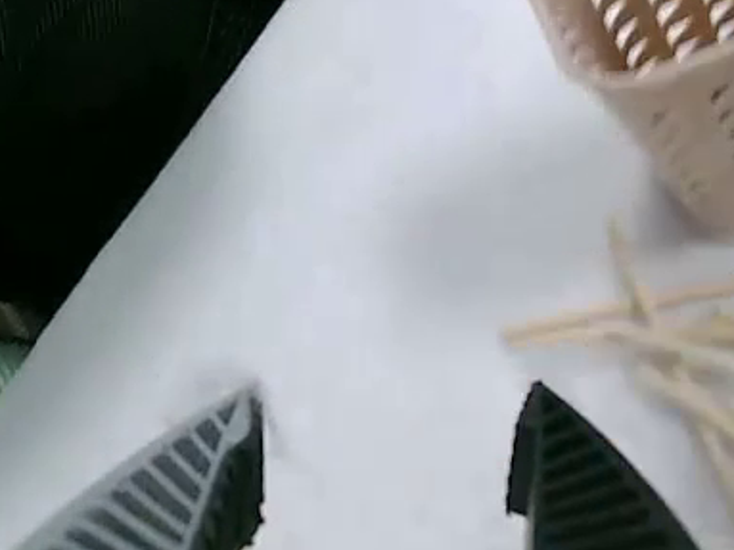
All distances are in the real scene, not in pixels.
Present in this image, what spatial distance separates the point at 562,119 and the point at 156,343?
0.252 metres

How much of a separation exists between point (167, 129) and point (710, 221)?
1.278ft

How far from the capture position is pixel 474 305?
392mm

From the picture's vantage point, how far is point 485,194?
401mm

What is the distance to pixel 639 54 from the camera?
0.323 meters

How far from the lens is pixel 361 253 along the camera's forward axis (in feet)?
1.408

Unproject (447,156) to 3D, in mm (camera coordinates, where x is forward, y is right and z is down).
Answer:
(417, 39, -57)

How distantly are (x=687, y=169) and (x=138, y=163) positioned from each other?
1.391ft

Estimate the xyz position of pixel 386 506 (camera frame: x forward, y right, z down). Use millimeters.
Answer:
(392, 8, 104)

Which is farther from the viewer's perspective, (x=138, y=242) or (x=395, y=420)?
(x=138, y=242)

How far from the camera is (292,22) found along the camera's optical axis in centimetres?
48.7

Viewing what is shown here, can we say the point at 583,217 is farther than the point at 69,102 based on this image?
No

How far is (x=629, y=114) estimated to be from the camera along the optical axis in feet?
0.812

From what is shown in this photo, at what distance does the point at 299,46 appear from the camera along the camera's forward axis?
480 mm

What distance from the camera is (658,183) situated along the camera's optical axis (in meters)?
0.363

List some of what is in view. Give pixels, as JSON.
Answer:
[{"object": "basket", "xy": [713, 45]}]

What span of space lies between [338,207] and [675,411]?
189 mm

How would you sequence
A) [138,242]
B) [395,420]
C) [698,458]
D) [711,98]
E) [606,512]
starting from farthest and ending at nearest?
[138,242] → [395,420] → [698,458] → [711,98] → [606,512]
